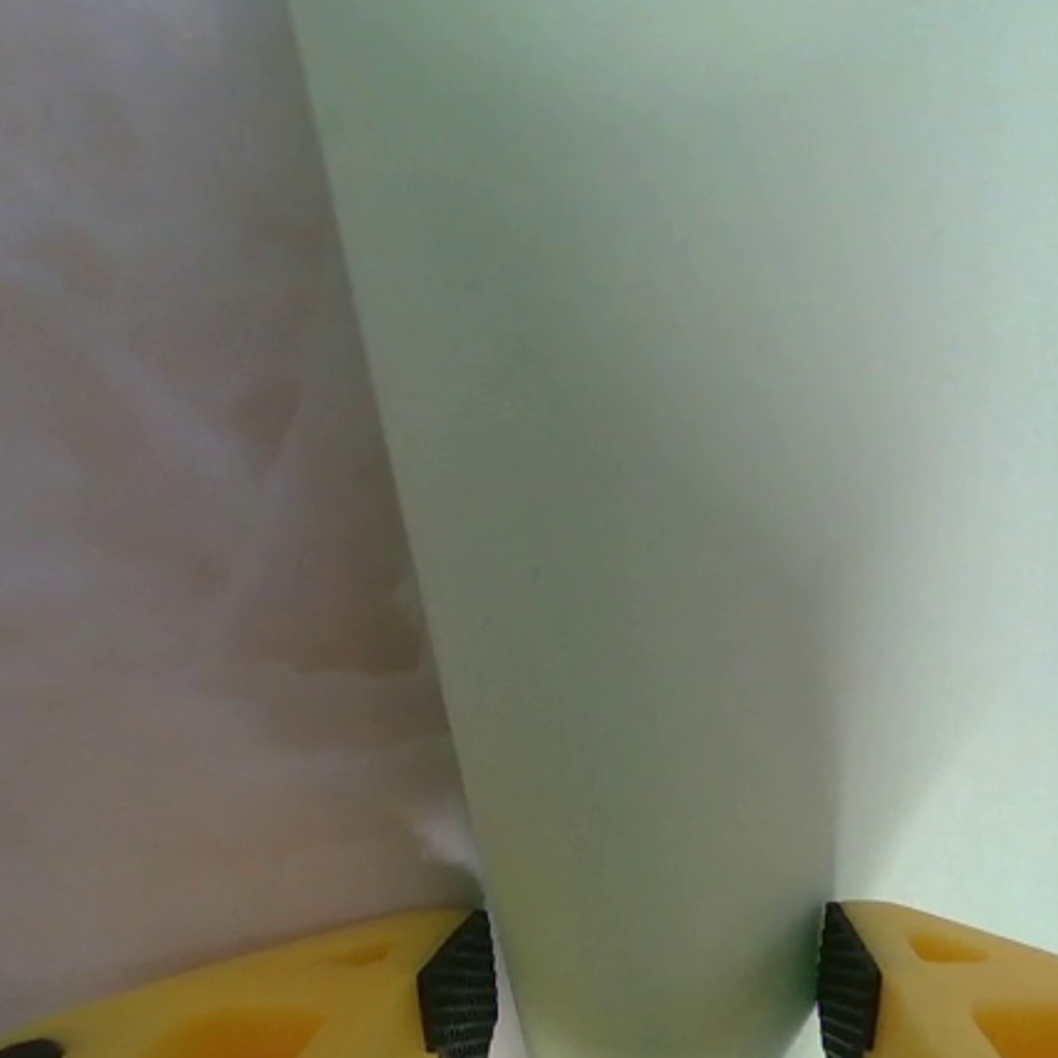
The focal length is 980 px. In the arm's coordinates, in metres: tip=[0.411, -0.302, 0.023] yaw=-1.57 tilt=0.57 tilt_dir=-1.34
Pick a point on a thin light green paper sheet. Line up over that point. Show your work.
Thin light green paper sheet: at (751, 283)
Spot straight below the gripper: (624, 918)
Error right in the picture ≈ 0.011 m
Error up in the picture ≈ 0.060 m
Picture right, in the arm's axes = (cos(yaw), sin(yaw)) = (cos(-1.57), sin(-1.57)) = (0.001, -1.000)
Picture up, in the arm's axes = (-sin(yaw), cos(yaw)) = (1.000, 0.001)
Move = error right * picture right + error up * picture up = 0.011 * (0.001, -1.000) + 0.060 * (1.000, 0.001) = (0.060, -0.011) m
Target = tip + move = (0.411, -0.302) + (0.060, -0.011) = (0.471, -0.313) m
Distance to move = sqrt(0.060^2 + (-0.011)^2) = 0.061 m
Already lined up (within 0.02 m)? 0.061 >= 0.02, so no
